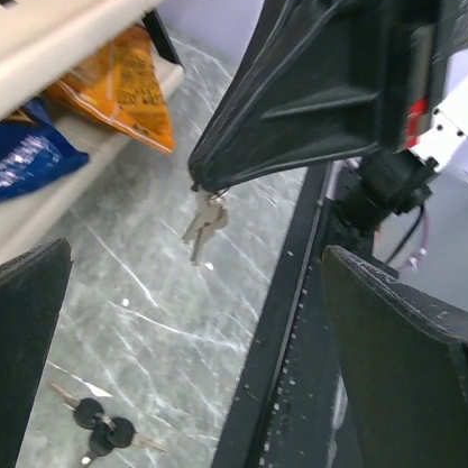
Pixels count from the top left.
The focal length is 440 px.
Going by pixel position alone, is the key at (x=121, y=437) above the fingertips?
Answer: No.
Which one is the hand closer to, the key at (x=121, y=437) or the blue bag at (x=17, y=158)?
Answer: I'd say the key.
